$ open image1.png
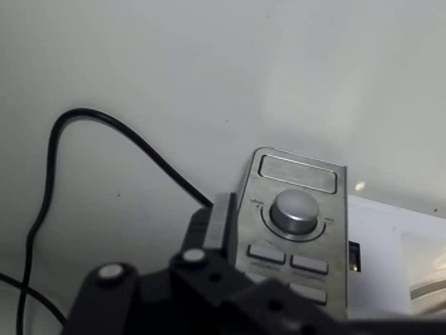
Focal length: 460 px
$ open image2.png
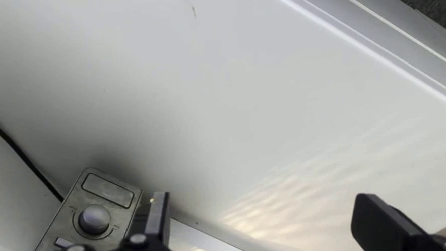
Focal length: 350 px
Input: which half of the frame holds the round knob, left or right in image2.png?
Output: Left.
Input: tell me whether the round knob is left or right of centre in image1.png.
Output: Right.
